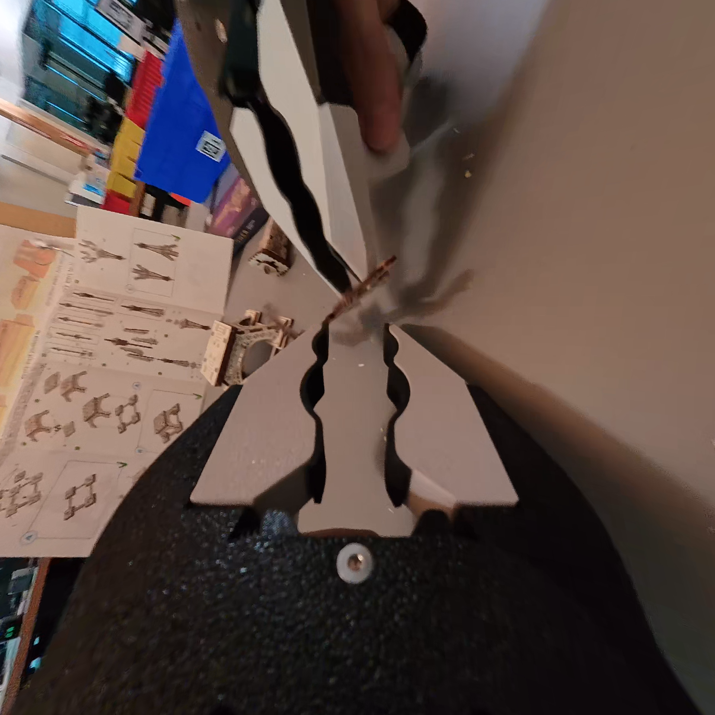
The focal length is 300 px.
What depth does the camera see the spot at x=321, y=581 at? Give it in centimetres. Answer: 4.8 cm
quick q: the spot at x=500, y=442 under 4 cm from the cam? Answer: No
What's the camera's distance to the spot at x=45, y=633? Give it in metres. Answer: 1.221 m
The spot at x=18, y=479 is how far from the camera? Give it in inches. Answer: 10.7 in
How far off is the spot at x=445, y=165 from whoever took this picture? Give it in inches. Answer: 6.1 in
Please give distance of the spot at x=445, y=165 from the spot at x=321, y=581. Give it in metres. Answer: 0.181 m
